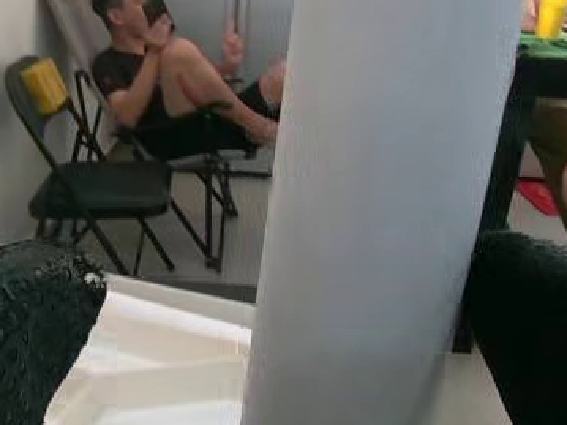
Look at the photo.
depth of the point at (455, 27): 3.0in
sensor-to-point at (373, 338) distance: 3.4in
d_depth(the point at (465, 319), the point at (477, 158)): 0.9in
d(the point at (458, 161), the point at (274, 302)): 1.2in
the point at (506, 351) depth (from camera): 3.7in
